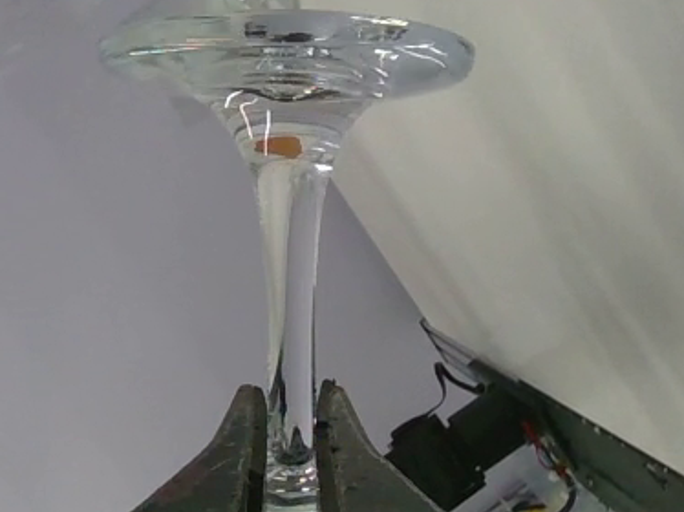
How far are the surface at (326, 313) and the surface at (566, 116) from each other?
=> 29 inches
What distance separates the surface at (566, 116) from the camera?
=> 10 inches
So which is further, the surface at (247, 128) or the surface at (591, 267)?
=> the surface at (591, 267)
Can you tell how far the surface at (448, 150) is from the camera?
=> 16 inches
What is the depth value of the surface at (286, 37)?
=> 5 inches
